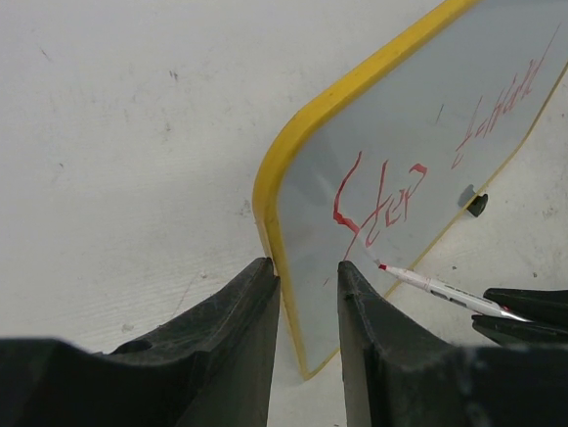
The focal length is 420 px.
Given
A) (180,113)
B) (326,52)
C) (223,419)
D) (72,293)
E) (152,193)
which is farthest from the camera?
(326,52)

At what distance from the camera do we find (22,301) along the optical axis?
346 millimetres

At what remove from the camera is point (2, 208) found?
0.367 meters

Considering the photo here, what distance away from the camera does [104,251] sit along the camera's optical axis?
1.206 ft

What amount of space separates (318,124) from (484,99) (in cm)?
16.0

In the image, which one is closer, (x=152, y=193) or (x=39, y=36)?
(x=152, y=193)

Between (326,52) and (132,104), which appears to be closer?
(132,104)

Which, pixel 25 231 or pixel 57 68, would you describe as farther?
pixel 57 68

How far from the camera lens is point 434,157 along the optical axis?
231 millimetres

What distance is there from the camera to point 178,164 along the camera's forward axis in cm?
40.3

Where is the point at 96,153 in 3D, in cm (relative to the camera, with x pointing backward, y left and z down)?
(-39.5, 16.8, -5.4)

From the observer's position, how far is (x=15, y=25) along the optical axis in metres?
0.425

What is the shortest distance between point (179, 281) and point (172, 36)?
0.836 feet

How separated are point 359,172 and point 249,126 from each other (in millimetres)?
278

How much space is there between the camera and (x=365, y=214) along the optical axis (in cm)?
20.0

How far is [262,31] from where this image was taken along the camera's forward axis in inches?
18.47

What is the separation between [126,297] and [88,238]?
6.0 cm

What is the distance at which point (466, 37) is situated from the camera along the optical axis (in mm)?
169

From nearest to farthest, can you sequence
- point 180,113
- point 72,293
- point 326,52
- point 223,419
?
1. point 223,419
2. point 72,293
3. point 180,113
4. point 326,52

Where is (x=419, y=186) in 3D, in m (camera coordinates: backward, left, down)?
(-0.242, -0.080, -0.016)

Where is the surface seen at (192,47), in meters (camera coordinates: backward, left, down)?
(-0.447, 0.094, -0.171)

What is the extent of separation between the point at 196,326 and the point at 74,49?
0.427 m

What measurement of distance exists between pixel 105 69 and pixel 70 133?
0.247 feet
